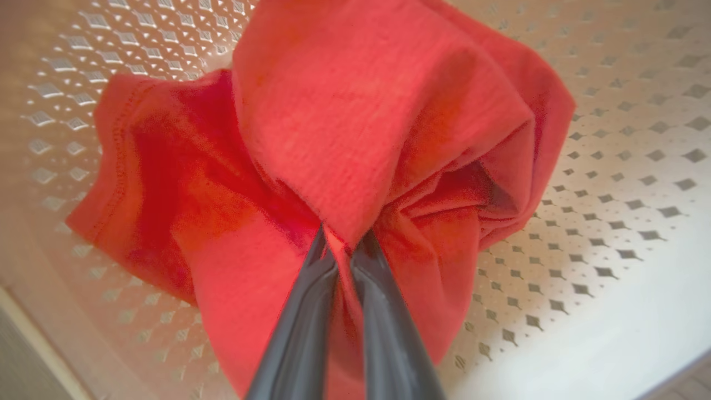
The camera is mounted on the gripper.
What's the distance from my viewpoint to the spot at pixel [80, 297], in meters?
0.127 meters
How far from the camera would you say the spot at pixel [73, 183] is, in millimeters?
136 millimeters
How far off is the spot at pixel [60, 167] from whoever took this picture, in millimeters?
130 millimeters
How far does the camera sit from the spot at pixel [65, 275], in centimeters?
12.5 centimeters
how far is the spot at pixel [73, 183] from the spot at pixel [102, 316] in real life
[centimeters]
7.0 centimeters
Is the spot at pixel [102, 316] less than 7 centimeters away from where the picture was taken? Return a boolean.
false
